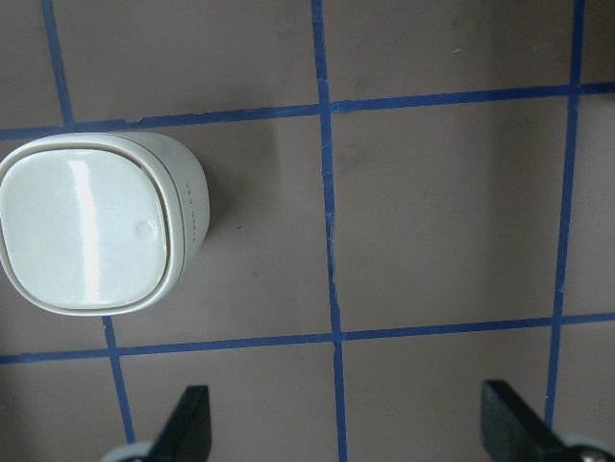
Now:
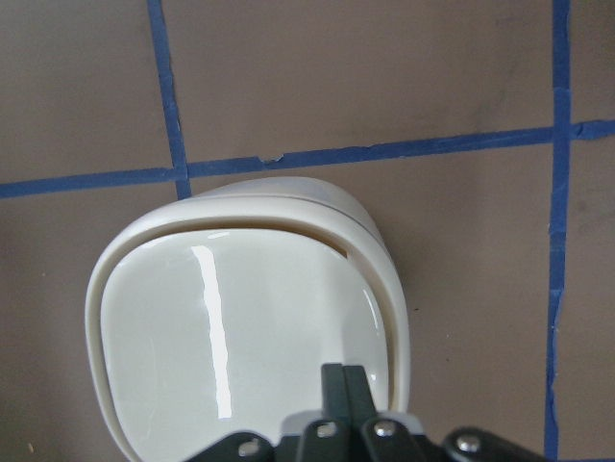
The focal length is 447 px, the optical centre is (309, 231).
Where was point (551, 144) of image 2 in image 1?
[318, 115]
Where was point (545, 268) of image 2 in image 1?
[321, 198]
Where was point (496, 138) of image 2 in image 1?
[283, 110]
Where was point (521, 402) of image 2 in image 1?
[313, 292]
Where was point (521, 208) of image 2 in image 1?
[302, 158]
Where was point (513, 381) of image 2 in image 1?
[307, 277]
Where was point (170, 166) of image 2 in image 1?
[62, 125]
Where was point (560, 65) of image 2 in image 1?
[320, 64]
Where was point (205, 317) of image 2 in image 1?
[59, 200]
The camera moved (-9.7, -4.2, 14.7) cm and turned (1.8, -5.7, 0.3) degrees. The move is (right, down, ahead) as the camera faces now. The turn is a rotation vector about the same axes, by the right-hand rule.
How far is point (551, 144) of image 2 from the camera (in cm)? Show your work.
In image 1: (318, 115)
Lens distortion: small
Corrected for the turn = (318, 115) rotated by (-1.8, 5.7, -0.3) degrees = (362, 129)
Shift in x = 362 - 551 = -189 px
Pixels from centre = 362 - 309 = 53 px
Depth = (focal length · move right - pixels from centre · move ahead) / shift = (447 · (-9.7) - 53 · 14.7) / (-189) = (-4335.9 - 779.1) / (-189) = -5115 / (-189) = 27.1 cm
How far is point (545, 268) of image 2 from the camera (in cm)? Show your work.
In image 1: (321, 198)
Lens distortion: small
Corrected for the turn = (321, 198) rotated by (-1.8, 5.7, -0.3) degrees = (366, 212)
Shift in x = 366 - 545 = -179 px
Pixels from centre = 366 - 309 = 57 px
Depth = (focal length · move right - pixels from centre · move ahead) / shift = (447 · (-9.7) - 57 · 14.7) / (-179) = (-4335.9 - 837.9) / (-179) = -5173.8 / (-179) = 28.9 cm
